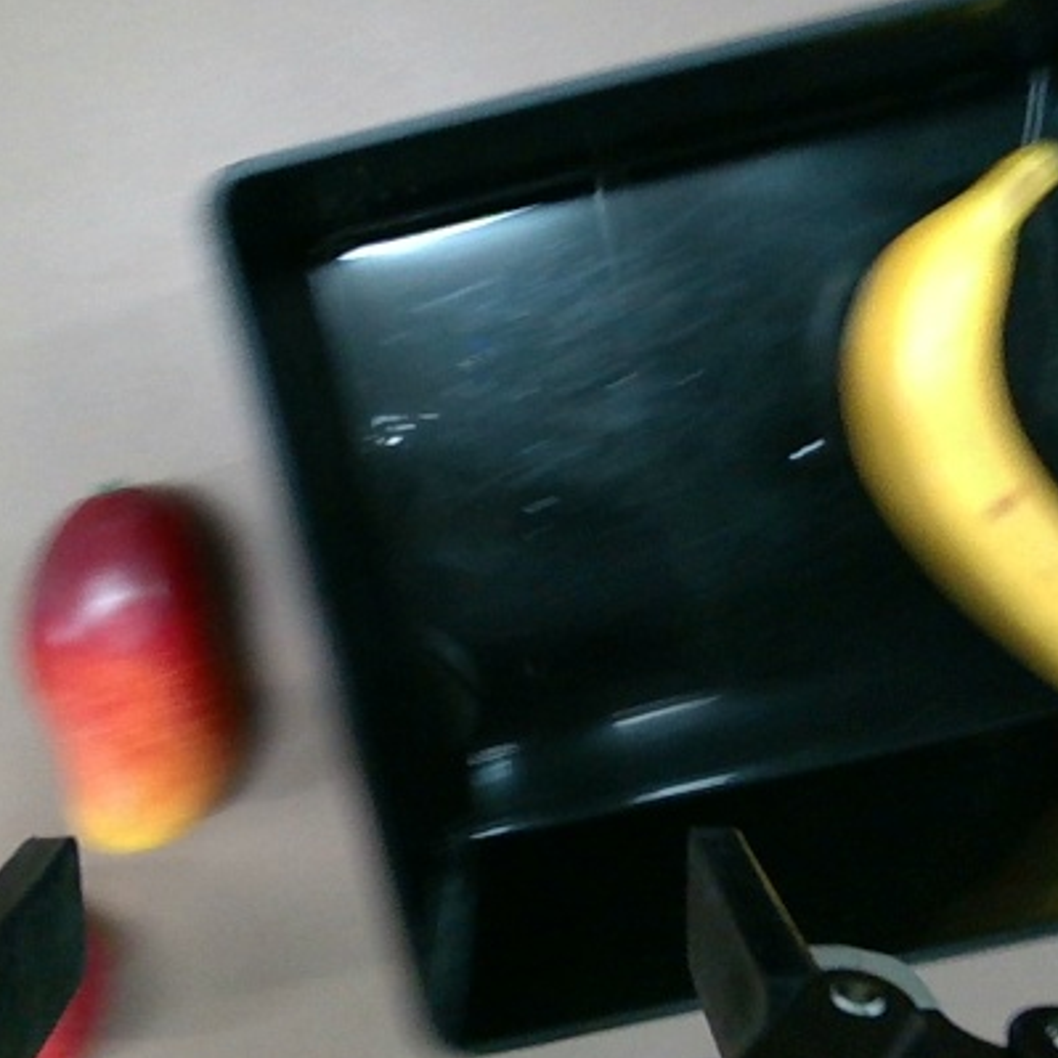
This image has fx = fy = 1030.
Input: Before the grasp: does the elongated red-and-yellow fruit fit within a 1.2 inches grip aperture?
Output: No
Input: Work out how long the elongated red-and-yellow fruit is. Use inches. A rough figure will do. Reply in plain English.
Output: At its longest, the elongated red-and-yellow fruit measures roughly 4 inches.
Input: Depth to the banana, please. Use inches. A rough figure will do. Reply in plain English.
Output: The distance from the camera to the banana is 12 inches.
